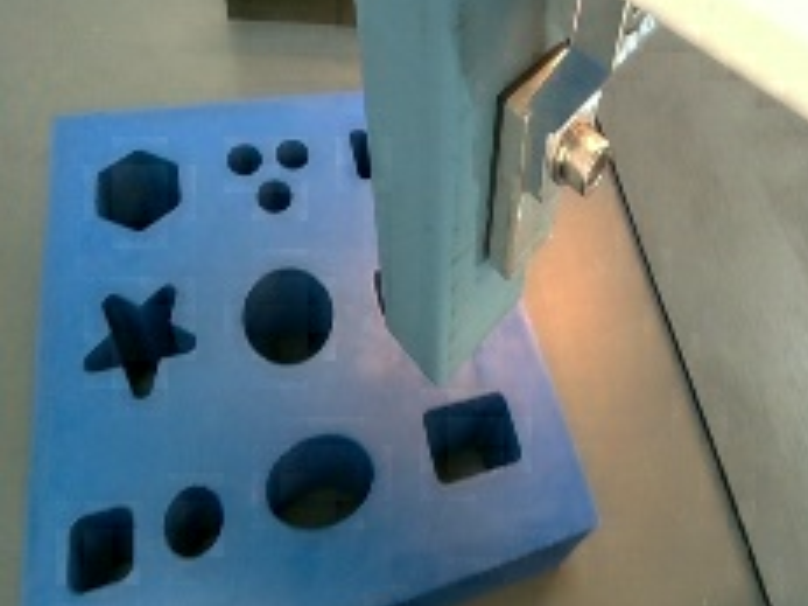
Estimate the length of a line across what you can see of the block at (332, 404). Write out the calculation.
Actual span ~ 22.9 cm
Edge pixels: (35, 430), (551, 386)
Apparent span = sqrt((551 - 35)**2 + (430 - 386)**2) = 518 px
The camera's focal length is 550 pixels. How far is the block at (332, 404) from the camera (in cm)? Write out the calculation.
Distance = focal length * actual span / apparent span = 550 * 22.9 / 518 = 24.3 cm
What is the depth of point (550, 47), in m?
0.12
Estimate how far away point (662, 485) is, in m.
0.32
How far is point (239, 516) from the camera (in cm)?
22.1
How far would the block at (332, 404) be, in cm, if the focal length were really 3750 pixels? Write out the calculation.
Distance = focal length * actual span / apparent span = 3750 * 22.9 / 518 = 165.8 cm
